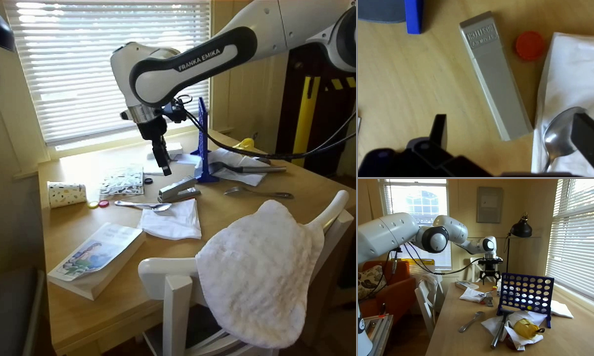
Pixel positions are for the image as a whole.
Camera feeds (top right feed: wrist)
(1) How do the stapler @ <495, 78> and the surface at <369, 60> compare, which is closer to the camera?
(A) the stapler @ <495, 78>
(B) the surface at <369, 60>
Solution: A
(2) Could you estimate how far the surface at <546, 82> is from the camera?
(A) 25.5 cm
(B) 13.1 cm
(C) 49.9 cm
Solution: A
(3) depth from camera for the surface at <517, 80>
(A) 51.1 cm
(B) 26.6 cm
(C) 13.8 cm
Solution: B
